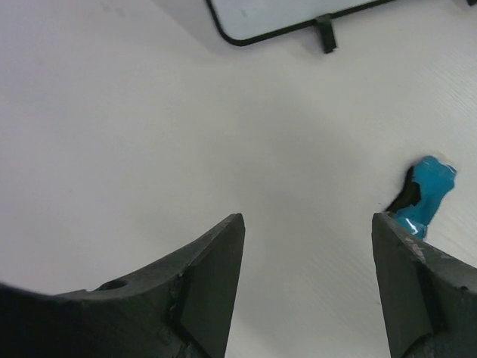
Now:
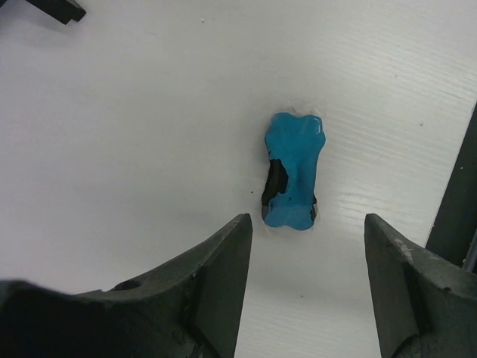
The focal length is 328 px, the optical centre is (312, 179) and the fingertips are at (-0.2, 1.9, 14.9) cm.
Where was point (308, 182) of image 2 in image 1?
[430, 210]
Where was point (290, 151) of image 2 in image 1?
[427, 183]
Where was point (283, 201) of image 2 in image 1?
[407, 215]
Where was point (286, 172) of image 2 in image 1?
[419, 195]
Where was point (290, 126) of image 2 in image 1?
[434, 167]
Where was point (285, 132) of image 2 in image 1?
[429, 169]
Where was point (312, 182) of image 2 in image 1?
[434, 211]
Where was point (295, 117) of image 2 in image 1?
[439, 163]
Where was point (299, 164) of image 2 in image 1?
[430, 194]
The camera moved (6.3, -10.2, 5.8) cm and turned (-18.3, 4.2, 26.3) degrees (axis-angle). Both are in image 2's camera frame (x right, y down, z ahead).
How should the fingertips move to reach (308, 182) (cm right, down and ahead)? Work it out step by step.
In image 1: (430, 210)
Lens distortion: small
With the camera's turn undone = (430, 210) rotated by (18.3, -4.2, -26.3) degrees = (386, 56)
Disparity in y = 56 - 182 = -126 px
Pixels from centre = 56 - 179 = -123 px
Depth = (focal length * move down - pixels from centre * move ahead) / disparity = (328 * (-10.2) - (-123) * 5.8) / (-126) = (-3345.6 - (-713.4)) / (-126) = -2632.2 / (-126) = 20.9 cm
Right of the camera = (x - centre x) * depth / focal length = (308 - 312) * 20.9 / 328 = -0.3 cm
Down from the camera = (y - centre y) * depth / focal length = (182 - 179) * 20.9 / 328 = 0.2 cm
Offset = (right, down, depth) - fingertips = (-0.3, 0.2, 20.9) - (-0.2, 1.9, 14.9) = (-0.1, -1.7, 6.0) cm
Would the fingertips close on that exact spot? no
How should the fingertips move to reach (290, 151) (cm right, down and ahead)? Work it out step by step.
In image 1: (427, 183)
Lens distortion: small
With the camera's turn undone = (427, 183) rotated by (18.3, -4.2, -26.3) degrees = (373, 30)
Disparity in y = 30 - 151 = -121 px
Pixels from centre = 30 - 179 = -149 px
Depth = (focal length * move down - pixels from centre * move ahead) / disparity = (328 * (-10.2) - (-149) * 5.8) / (-121) = (-3345.6 - (-864.2)) / (-121) = -2481.4 / (-121) = 20.5 cm
Right of the camera = (x - centre x) * depth / focal length = (290 - 312) * 20.5 / 328 = -1.4 cm
Down from the camera = (y - centre y) * depth / focal length = (151 - 179) * 20.5 / 328 = -1.8 cm
Offset = (right, down, depth) - fingertips = (-1.4, -1.8, 20.5) - (-0.2, 1.9, 14.9) = (-1.2, -3.7, 5.6) cm
Would the fingertips close on that exact spot? no
